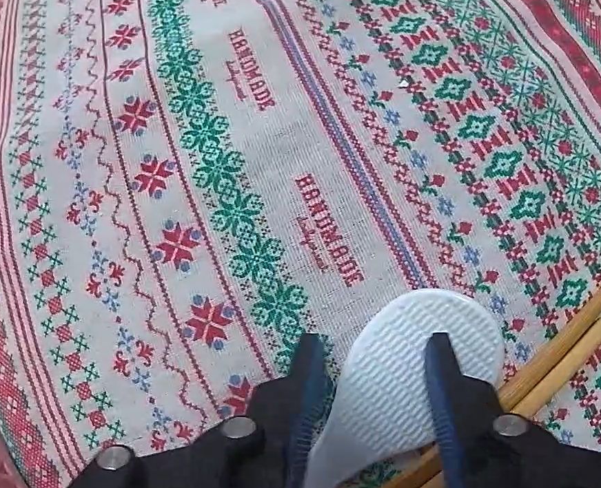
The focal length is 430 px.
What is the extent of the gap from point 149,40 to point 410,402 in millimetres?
185

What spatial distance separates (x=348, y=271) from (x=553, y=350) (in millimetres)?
76

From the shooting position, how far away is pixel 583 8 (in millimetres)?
155

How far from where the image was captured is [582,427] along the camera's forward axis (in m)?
0.118

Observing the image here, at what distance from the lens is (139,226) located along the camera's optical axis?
5.81 inches

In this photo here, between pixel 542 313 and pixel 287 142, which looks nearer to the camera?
pixel 542 313

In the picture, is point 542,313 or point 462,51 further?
point 462,51

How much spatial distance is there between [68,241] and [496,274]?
16.0 cm

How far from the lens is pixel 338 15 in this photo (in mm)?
160

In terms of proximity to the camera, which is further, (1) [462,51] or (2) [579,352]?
(1) [462,51]

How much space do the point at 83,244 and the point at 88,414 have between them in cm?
6.3

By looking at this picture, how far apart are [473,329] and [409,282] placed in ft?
0.086

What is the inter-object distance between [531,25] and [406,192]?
4.25 inches

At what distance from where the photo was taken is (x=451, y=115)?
148mm

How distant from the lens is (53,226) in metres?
0.152

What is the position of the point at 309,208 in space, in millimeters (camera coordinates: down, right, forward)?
(-12, 3, 144)

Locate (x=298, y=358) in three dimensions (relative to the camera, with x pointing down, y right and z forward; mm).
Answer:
(31, -1, 112)

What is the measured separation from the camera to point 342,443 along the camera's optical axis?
0.397 ft

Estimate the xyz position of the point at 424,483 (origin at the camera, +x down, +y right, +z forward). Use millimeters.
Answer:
(78, 37, 117)

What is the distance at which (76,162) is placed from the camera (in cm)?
15.7

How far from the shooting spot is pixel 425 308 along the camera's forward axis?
126mm
